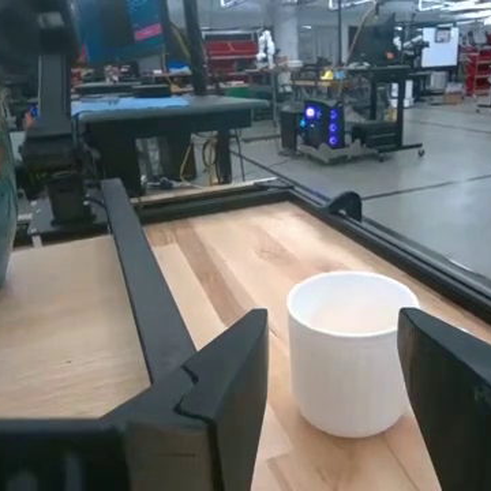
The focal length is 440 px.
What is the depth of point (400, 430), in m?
0.316
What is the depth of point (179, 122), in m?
1.241
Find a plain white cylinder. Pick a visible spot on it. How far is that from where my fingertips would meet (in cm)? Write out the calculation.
Where the fingertips would meet: pixel (334, 322), depth ≈ 10.9 cm
Plain white cylinder: pixel (348, 381), depth ≈ 28.0 cm
Forward = object depth - fingertip depth = 28.0 - 10.9 = 17.1 cm
Right of the fingertips ≈ 2.6 cm
Down from the fingertips ≈ 6.7 cm
Total distance = sqrt(forward^2 + right^2 + down^2) = sqrt(17.1^2 + 2.6^2 + 6.7^2) = 18.5 cm
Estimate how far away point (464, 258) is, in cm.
266.2
